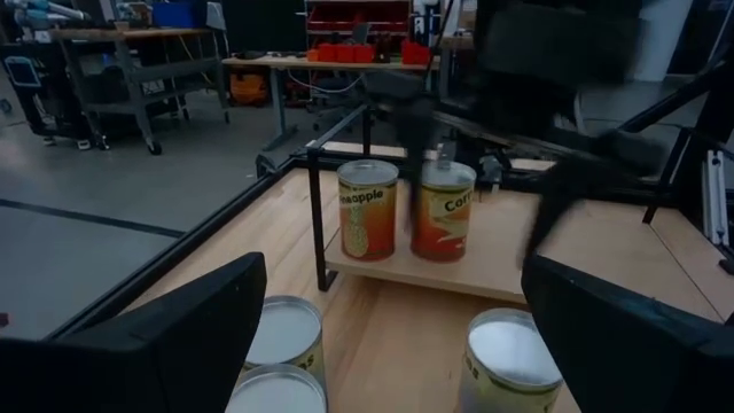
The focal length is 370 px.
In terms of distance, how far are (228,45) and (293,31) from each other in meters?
0.621

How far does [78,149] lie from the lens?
3457mm

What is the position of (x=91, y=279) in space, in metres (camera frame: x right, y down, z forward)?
(-1.345, 0.335, 1.775)

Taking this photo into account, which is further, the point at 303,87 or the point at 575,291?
the point at 303,87

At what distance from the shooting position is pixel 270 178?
2.389 feet

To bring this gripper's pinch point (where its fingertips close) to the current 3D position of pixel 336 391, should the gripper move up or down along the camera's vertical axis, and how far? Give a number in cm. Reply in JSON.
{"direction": "down", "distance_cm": 14.4}

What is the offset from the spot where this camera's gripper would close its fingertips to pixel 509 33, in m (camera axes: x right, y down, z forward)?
(0.061, -0.108, 0.077)

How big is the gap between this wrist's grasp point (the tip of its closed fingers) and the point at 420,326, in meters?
0.316

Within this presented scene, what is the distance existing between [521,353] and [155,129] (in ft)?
15.131

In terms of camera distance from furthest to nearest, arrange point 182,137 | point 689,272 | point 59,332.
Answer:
point 182,137 > point 689,272 > point 59,332

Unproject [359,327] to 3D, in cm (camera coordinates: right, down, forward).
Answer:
(-1.1, 12.7, 40.1)

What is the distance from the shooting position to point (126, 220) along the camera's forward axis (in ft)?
7.447

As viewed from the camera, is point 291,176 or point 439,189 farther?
point 291,176

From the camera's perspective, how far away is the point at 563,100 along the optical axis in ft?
0.692

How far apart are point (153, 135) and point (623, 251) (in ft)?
13.958

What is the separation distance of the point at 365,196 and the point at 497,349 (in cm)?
19.7

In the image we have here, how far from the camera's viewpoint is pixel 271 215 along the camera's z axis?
62.4cm

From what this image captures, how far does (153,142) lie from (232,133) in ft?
2.476

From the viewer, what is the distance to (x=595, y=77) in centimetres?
17.9

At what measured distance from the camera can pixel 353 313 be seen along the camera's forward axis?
421mm

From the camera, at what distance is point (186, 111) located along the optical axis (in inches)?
169.98

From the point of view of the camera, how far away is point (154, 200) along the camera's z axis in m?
2.528

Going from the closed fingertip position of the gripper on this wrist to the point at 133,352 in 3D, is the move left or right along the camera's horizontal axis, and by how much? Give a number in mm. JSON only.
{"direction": "left", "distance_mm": 45}

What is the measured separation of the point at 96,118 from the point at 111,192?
1.357 meters

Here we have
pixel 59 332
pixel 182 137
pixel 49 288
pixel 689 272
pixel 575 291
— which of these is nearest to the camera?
pixel 575 291

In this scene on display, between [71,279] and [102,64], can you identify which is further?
[102,64]

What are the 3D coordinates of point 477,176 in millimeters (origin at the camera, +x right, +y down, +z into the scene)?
(203, -64, 696)
